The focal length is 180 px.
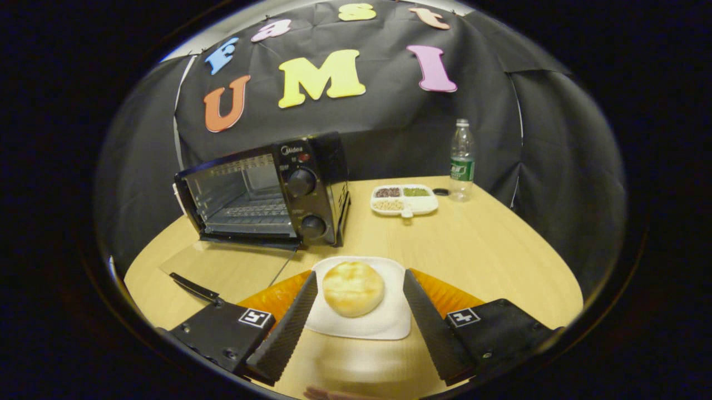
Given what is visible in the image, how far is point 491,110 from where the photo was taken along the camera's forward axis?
49.2 centimetres

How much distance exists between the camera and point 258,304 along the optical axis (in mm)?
83

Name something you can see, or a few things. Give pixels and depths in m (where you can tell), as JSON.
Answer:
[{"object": "bottle cap", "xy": [440, 192], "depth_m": 0.470}, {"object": "oven door", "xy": [228, 266], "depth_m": 0.259}, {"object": "wooden table", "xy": [489, 250], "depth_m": 0.234}, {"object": "wire rack", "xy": [250, 214]}, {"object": "round bun", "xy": [353, 288], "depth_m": 0.169}, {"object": "clear bottle", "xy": [461, 161]}]

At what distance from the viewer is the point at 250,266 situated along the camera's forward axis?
0.265 metres

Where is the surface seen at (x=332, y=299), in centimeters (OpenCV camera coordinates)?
(-2.6, 11.5, 16.2)

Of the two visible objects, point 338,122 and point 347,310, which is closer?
point 347,310

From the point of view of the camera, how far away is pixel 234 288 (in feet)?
0.684

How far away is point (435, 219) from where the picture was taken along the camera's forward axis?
0.353m

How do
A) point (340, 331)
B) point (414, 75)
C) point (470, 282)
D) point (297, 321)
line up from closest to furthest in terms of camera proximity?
point (297, 321) < point (340, 331) < point (470, 282) < point (414, 75)

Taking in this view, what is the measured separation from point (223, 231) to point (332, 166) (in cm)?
28.9

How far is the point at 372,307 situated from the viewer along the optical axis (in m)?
0.165

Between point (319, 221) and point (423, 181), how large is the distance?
0.425 metres

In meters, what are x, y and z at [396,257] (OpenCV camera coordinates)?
(0.063, 0.097, 0.268)

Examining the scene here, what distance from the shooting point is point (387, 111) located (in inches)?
22.56

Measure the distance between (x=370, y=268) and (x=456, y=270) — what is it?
0.443 ft

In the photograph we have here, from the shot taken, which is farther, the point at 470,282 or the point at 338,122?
the point at 338,122

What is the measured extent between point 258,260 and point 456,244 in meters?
0.360

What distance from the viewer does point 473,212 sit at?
0.349 m
